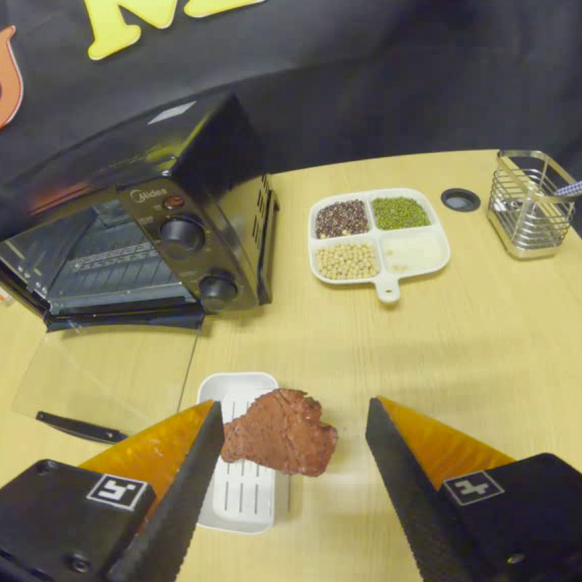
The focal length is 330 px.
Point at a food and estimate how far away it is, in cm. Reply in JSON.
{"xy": [280, 431], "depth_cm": 17.8}
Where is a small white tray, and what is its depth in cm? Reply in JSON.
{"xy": [243, 491], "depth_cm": 20.2}
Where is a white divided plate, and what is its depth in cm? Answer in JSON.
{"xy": [380, 238], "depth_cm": 35.8}
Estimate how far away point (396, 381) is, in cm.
26.6
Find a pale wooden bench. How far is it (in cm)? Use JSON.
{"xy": [509, 354], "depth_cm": 25.3}
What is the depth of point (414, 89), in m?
0.46
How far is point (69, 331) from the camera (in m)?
0.39
